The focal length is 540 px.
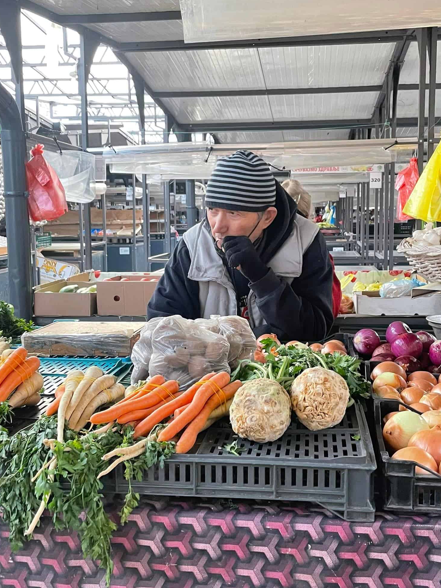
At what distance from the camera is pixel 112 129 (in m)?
11.0

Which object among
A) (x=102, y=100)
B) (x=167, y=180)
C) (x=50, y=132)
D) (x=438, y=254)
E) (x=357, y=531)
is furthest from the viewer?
(x=102, y=100)

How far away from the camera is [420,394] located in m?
1.83

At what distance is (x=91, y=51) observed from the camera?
6096 millimetres

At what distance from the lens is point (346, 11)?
84.9 inches

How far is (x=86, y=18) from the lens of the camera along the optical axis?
529 cm

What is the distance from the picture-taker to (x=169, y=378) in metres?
1.71

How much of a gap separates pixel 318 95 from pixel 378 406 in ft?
24.9

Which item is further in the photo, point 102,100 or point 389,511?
point 102,100

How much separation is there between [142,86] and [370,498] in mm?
7377

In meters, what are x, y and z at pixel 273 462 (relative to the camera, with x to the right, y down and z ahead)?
(0.12, 0.39, 1.26)

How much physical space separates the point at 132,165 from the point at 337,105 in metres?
4.18

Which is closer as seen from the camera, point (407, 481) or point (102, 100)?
point (407, 481)

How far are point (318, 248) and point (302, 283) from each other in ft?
0.59

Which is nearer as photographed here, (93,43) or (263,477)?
(263,477)

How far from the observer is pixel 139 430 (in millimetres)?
1412

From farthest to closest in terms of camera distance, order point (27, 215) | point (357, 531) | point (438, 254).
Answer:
1. point (27, 215)
2. point (438, 254)
3. point (357, 531)

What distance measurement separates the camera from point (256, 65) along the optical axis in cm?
684

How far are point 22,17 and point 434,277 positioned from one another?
11.6 metres

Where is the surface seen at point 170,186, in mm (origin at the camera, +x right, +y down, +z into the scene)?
(-1430, -3060, 15523)

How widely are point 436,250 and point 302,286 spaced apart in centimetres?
116

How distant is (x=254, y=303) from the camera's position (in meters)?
2.61

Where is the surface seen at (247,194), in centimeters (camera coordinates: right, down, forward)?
(12, -42, 229)
